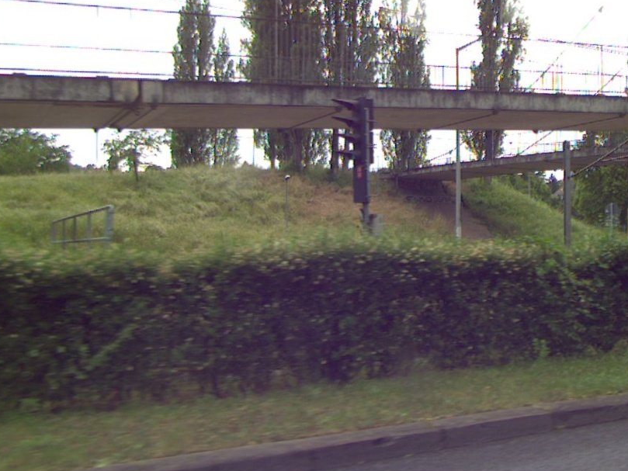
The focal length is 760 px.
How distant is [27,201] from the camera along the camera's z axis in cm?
3978

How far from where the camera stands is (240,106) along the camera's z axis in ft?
47.9

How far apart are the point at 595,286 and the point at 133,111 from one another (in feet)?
29.9

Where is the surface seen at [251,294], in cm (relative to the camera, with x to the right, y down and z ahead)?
(-55, 51, 685)

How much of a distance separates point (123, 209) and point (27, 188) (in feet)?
16.9

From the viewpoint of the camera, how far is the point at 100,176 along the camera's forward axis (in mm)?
48449

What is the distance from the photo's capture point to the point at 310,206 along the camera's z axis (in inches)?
1846

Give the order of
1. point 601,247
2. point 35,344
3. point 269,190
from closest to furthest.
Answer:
point 35,344
point 601,247
point 269,190

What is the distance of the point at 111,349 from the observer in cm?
637

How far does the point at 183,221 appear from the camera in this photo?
40432mm

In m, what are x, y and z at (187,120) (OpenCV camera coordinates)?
(-2.63, -2.31, 16.13)

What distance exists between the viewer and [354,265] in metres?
7.14

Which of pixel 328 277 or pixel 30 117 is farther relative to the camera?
pixel 30 117

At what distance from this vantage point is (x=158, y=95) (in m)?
13.2

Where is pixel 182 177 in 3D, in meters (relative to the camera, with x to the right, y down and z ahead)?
(-8.17, -3.49, 48.08)

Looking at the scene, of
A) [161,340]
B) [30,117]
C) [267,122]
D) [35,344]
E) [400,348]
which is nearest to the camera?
[35,344]

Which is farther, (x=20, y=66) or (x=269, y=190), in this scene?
(x=269, y=190)

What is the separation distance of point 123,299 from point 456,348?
3492 mm

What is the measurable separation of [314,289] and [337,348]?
2.01 feet

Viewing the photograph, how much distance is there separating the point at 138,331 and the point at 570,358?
4.27 meters

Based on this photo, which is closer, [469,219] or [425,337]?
[425,337]

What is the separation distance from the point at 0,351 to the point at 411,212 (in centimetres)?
4315

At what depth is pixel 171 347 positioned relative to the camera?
21.8 ft
